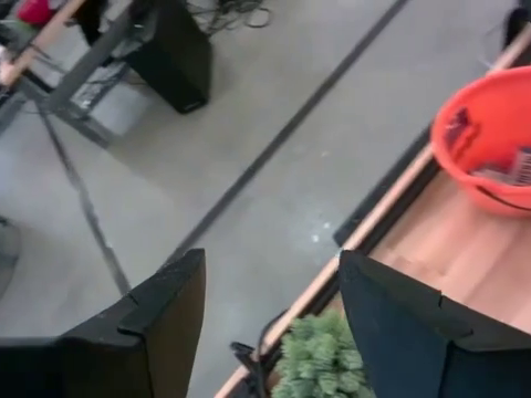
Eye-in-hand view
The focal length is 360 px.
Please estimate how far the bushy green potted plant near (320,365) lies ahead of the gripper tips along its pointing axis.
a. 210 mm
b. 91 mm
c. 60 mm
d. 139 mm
a
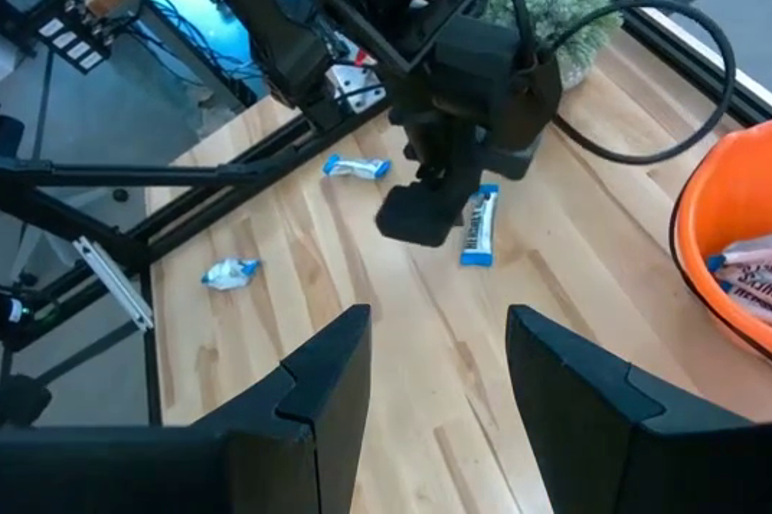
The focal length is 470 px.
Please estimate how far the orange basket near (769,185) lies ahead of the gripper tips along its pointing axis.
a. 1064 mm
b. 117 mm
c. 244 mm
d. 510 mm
c
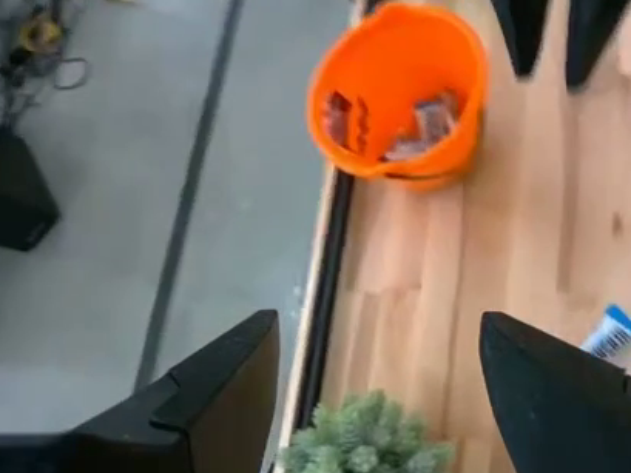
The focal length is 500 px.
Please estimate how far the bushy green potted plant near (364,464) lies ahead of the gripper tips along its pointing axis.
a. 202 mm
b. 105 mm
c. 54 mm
a
